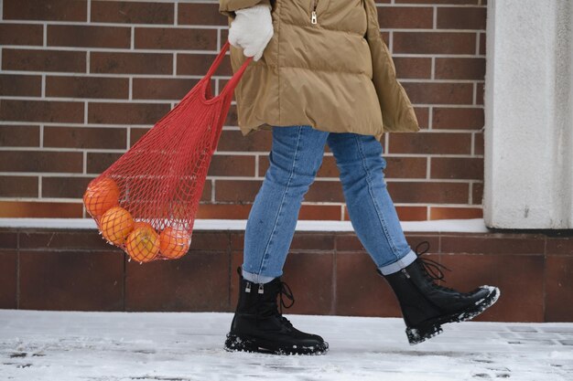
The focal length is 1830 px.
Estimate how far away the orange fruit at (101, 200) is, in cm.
612.9
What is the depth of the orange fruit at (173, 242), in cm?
598.0
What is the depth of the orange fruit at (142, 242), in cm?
592.6
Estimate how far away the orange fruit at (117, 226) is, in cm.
598.4
